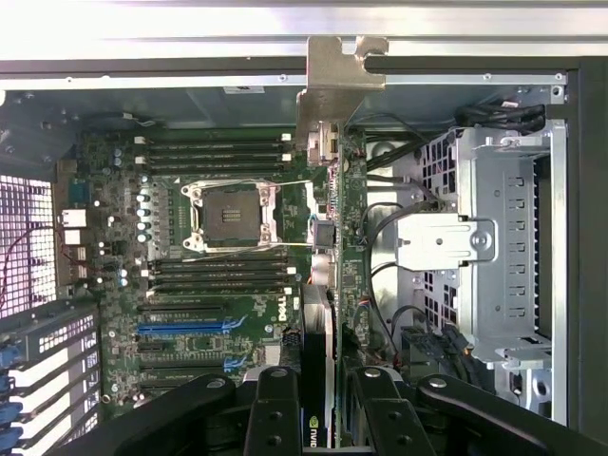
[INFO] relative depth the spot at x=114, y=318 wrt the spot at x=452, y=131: 6.6 cm
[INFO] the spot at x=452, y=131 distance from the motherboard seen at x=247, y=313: 26.7 cm
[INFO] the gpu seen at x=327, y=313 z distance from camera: 13.9 cm
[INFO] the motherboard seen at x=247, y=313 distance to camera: 39.6 cm
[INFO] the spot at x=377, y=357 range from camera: 39.7 cm
